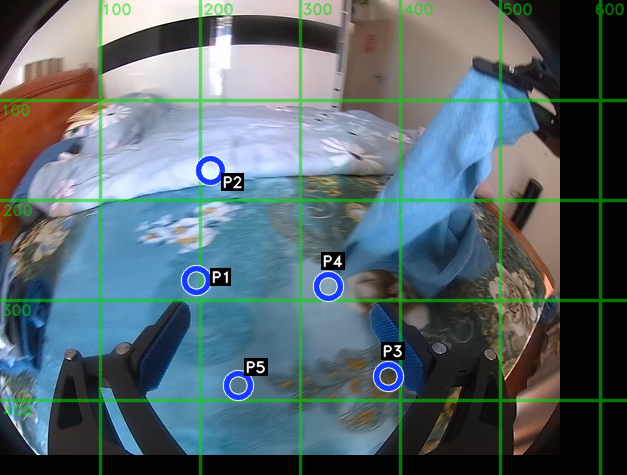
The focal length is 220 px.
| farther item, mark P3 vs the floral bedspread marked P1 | The floral bedspread marked P1 |
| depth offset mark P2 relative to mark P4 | 7.6in |
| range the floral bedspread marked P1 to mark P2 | 12.2in |
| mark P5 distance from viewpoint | 8.1in |
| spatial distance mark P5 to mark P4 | 7.5in |
